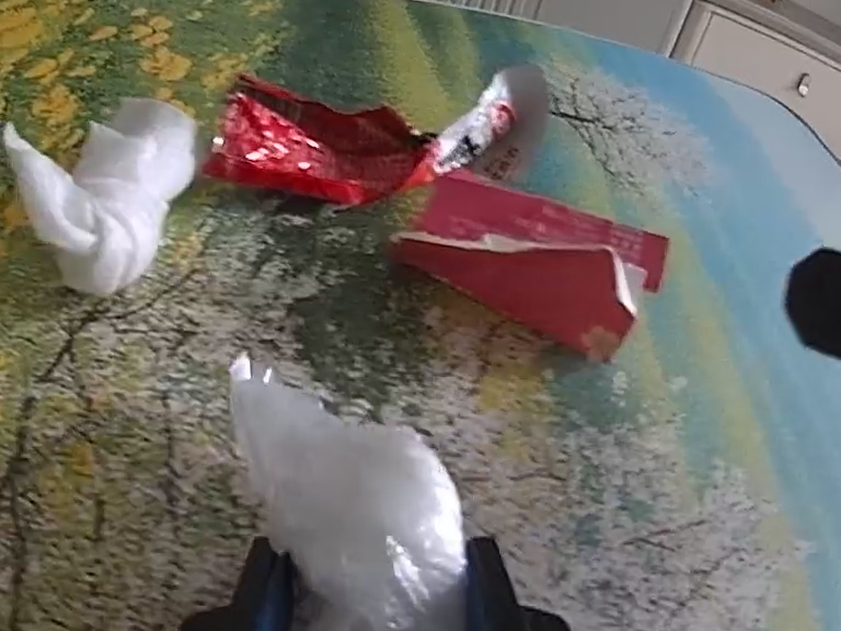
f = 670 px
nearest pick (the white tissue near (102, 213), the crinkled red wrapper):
the white tissue
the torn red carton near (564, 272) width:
0.035 metres
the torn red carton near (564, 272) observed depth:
0.168 metres
